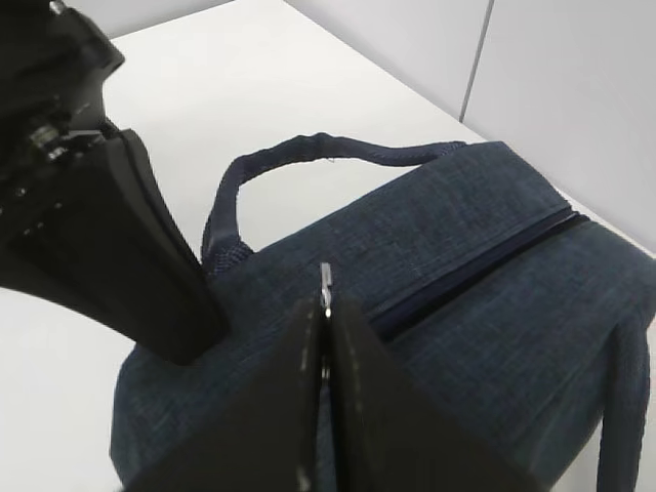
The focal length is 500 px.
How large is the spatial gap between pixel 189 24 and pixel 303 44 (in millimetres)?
168

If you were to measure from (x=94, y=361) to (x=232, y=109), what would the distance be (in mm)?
323

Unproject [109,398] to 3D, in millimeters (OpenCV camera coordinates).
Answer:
(-154, 119, 352)

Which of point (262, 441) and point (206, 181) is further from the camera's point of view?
point (206, 181)

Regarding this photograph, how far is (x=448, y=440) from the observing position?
6.6cm

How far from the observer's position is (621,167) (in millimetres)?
441

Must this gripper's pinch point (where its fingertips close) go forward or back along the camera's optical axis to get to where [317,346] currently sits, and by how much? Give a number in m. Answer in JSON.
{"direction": "back", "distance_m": 0.027}

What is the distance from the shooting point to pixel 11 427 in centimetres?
33.7

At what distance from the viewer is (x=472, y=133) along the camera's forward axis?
1.861 feet

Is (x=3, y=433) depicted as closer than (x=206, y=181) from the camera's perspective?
Yes

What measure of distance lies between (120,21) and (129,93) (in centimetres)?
13.7

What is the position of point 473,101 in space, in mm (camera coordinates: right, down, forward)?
(156, -137, 551)

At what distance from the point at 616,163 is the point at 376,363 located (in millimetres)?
438

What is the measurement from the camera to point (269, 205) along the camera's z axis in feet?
1.585

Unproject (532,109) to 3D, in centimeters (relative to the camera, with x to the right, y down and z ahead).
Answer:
(19.7, -11.5, 49.3)

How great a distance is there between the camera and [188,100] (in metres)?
0.591

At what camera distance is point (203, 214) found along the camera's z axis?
47.1cm

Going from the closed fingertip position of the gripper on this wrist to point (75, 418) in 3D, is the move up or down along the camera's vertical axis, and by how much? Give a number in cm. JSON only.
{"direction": "down", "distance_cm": 10.4}

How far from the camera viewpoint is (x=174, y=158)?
523 millimetres

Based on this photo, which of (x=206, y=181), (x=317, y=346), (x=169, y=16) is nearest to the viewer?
(x=317, y=346)

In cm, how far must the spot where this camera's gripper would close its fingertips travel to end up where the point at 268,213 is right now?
36.1

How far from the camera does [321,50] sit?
0.678 meters

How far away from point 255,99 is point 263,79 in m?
0.044

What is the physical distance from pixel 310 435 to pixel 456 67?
54.3 cm

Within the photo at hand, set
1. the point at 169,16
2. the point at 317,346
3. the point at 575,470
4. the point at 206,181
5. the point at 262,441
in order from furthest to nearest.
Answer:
the point at 169,16
the point at 206,181
the point at 575,470
the point at 317,346
the point at 262,441

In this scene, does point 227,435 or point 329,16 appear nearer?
point 227,435

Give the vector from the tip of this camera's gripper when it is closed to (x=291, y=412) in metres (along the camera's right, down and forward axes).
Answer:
(-0.004, 0.001, -0.048)
